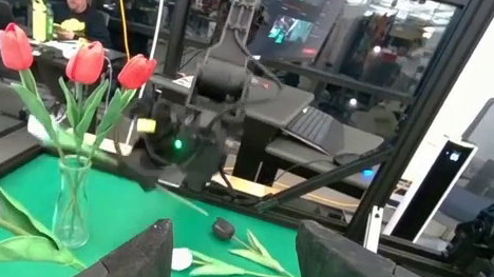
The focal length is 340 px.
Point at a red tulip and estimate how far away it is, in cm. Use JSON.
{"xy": [14, 42], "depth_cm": 35.5}
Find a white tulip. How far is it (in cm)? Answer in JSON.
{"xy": [181, 261], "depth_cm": 55.2}
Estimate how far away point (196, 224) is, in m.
0.676
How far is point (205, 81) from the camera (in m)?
0.460
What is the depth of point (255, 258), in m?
0.617
